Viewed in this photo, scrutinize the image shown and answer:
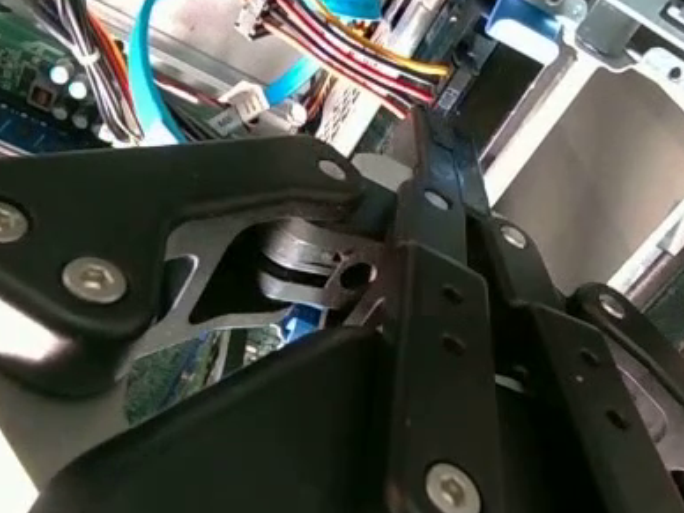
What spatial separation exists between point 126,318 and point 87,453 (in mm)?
14

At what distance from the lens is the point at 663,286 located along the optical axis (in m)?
0.173

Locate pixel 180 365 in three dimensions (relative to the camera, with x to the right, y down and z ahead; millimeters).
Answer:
(-89, 60, 399)

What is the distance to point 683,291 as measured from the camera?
0.173m

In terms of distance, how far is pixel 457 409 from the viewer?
0.075 meters

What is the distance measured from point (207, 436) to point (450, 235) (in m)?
0.057

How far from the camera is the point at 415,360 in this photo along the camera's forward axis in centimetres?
7.9

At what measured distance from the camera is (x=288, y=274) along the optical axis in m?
0.113

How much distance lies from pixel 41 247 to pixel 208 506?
0.032m

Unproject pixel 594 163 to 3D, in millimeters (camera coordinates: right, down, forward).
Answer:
(94, -35, 253)

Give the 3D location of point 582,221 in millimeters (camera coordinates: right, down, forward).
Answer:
(87, -13, 248)

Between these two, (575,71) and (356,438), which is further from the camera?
(575,71)

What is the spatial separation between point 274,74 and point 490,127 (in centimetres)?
17.6

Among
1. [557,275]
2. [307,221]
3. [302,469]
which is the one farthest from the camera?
[557,275]

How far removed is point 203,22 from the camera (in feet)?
1.023

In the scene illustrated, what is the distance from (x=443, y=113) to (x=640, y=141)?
0.104 m

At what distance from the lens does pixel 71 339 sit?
0.069 metres

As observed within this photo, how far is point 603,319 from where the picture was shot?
0.367 ft

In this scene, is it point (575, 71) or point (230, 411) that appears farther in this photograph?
point (575, 71)

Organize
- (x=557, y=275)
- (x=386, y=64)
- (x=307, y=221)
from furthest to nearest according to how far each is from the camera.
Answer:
(x=557, y=275) > (x=386, y=64) > (x=307, y=221)

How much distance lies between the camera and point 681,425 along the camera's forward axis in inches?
3.96

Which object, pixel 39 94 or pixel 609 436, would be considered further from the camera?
pixel 39 94

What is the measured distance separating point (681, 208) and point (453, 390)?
11.9cm
